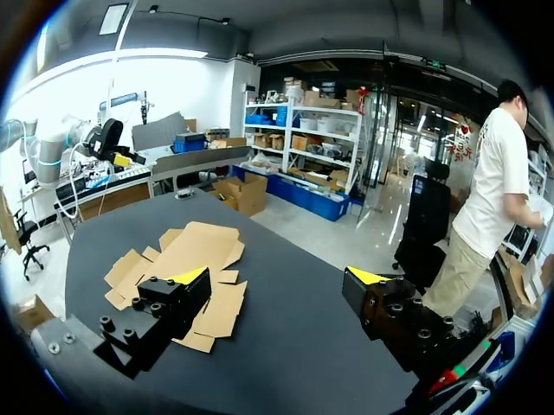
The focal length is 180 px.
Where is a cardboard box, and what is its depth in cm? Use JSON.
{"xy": [248, 194], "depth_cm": 203.9}
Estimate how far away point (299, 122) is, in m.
2.746
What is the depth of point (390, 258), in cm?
160.3
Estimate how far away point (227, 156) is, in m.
2.256
